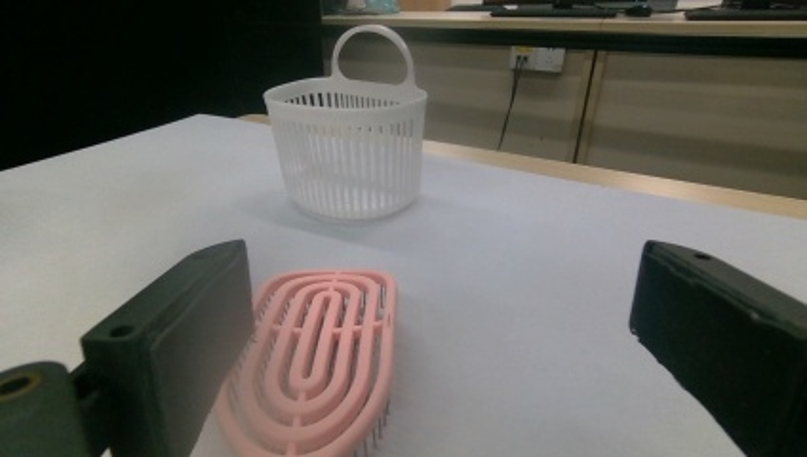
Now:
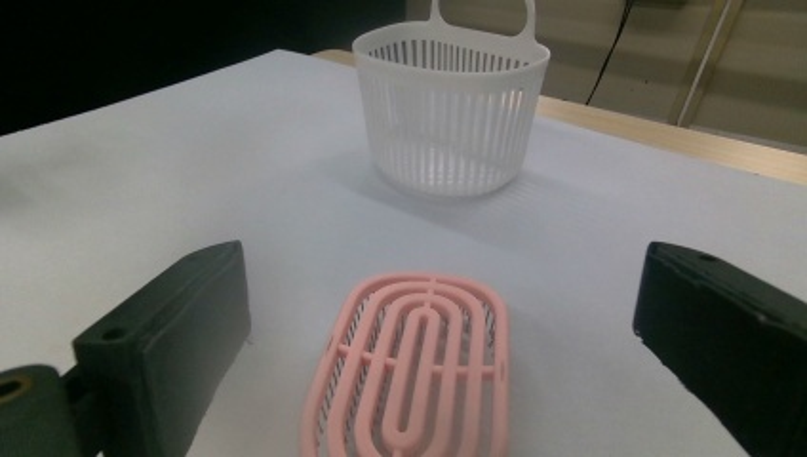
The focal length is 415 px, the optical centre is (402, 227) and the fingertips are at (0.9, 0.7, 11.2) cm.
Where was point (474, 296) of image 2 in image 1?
[372, 279]
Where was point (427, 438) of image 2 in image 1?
[328, 383]
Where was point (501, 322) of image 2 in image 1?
[393, 295]
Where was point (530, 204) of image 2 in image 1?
[426, 221]
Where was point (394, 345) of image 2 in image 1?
[301, 319]
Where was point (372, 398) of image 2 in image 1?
[280, 358]
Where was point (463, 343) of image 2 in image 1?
[360, 310]
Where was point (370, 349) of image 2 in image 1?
[279, 323]
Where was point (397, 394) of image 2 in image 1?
[302, 352]
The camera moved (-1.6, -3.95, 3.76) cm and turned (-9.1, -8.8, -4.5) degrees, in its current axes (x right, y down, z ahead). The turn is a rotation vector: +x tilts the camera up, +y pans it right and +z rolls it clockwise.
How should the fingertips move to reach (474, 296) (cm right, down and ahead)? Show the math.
Same point in image 1: (372, 279)
Lens distortion: small
With the camera's turn undone = (372, 279) rotated by (9.1, 8.8, 4.5) degrees = (435, 213)
Parallax in y = 213 - 296 = -83 px
Pixels from centre = 213 - 227 = -14 px
Depth = (focal length * move down - pixels from centre * move ahead) / parallax = (415 * (-3.95) - (-14) * 3.76) / (-83) = (-1639.25 - (-52.64)) / (-83) = -1586.61 / (-83) = 19.1 cm
Right of the camera = (x - centre x) * depth / focal length = (474 - 402) * 19.1 / 415 = 3.3 cm
Down from the camera = (y - centre y) * depth / focal length = (296 - 227) * 19.1 / 415 = 3.2 cm
Offset = (right, down, depth) - fingertips = (3.3, 3.2, 19.1) - (0.9, 0.7, 11.2) = (2.4, 2.5, 7.9) cm
Between the fingers? no
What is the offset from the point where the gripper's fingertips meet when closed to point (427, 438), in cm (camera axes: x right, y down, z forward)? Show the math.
Same point in image 1: (328, 383)
Lens distortion: small
With the camera's turn undone = (328, 383) rotated by (9.1, 8.8, 4.5) degrees = (386, 306)
Parallax in y = 306 - 438 = -132 px
Pixels from centre = 306 - 227 = 79 px
Depth = (focal length * move down - pixels from centre * move ahead) / parallax = (415 * (-3.95) - 79 * 3.76) / (-132) = (-1639.25 - 297.04) / (-132) = -1936.29 / (-132) = 14.7 cm
Right of the camera = (x - centre x) * depth / focal length = (427 - 402) * 14.7 / 415 = 0.9 cm
Down from the camera = (y - centre y) * depth / focal length = (438 - 227) * 14.7 / 415 = 7.5 cm
Offset = (right, down, depth) - fingertips = (0.9, 7.5, 14.7) - (0.9, 0.7, 11.2) = (0.0, 6.8, 3.5) cm
Between the fingers? no
